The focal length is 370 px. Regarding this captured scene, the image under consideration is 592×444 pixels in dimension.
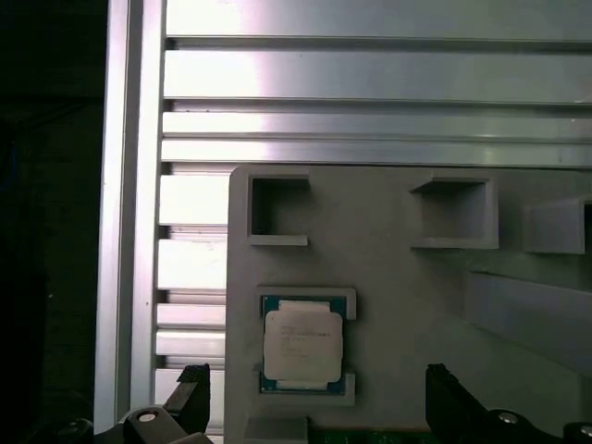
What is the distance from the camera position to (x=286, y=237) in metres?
0.18

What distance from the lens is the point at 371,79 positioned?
9.01 inches

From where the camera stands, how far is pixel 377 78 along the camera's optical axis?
0.751ft

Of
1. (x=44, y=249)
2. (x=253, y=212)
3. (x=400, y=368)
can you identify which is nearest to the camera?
(x=253, y=212)

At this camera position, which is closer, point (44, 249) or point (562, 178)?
point (562, 178)

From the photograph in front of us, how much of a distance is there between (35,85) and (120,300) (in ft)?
3.91

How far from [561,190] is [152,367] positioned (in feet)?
0.89

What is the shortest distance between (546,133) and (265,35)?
0.610 ft

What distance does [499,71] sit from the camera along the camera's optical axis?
22.8 centimetres

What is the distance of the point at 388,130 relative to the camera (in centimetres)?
22.8

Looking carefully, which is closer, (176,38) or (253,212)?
(253,212)

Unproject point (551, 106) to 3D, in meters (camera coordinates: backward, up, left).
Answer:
(-0.226, 0.074, -0.161)

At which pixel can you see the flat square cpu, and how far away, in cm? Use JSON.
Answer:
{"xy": [302, 345], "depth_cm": 20.1}

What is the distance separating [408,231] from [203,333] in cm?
13.9

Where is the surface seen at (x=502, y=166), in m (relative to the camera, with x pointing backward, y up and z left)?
(-0.226, 0.037, -0.129)

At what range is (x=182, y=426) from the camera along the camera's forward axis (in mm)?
108

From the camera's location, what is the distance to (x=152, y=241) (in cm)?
22.8

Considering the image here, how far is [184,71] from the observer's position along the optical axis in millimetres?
232
